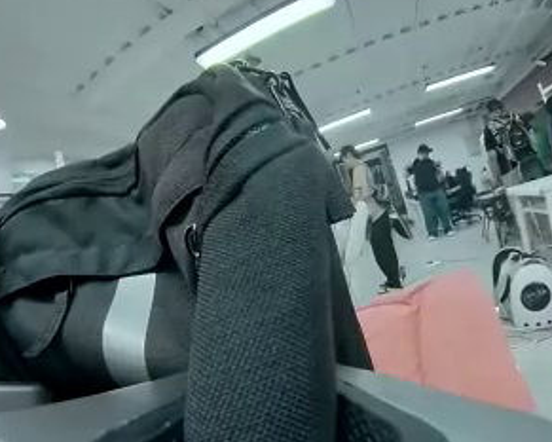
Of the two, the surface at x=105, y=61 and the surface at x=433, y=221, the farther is the surface at x=433, y=221.
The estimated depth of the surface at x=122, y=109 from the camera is 3.10m.
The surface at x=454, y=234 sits 4.51m from the camera.
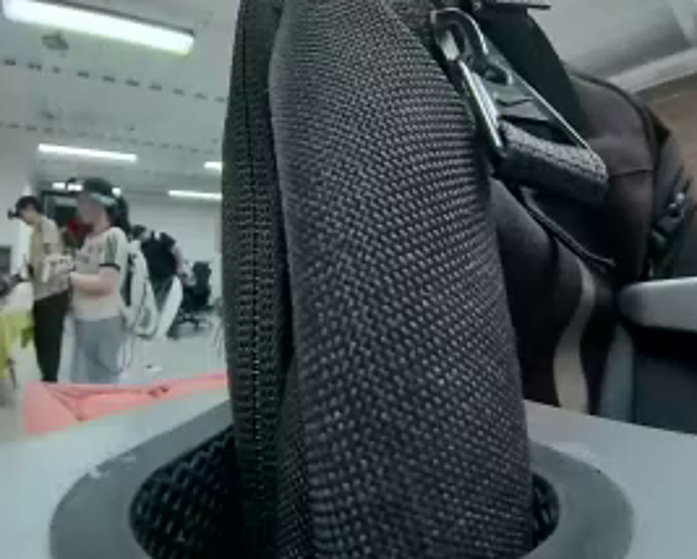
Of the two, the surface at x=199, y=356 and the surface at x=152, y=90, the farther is the surface at x=199, y=356.
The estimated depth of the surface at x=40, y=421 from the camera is 0.70m.
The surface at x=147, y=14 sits 2.23m from the camera.
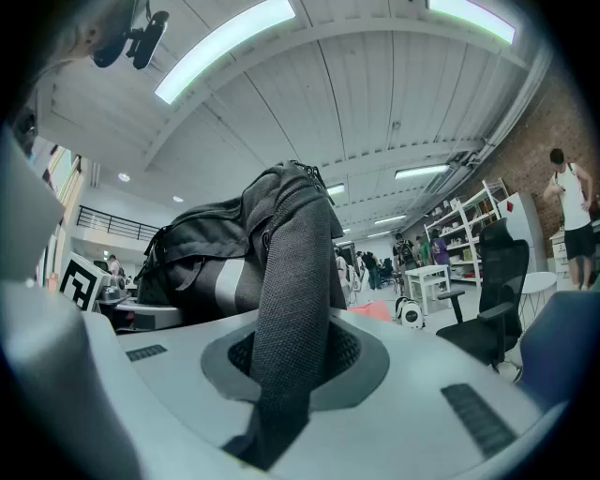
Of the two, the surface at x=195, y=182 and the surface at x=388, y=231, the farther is the surface at x=388, y=231.
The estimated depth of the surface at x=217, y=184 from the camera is 2.46m.
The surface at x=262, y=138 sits 1.70m from the camera.
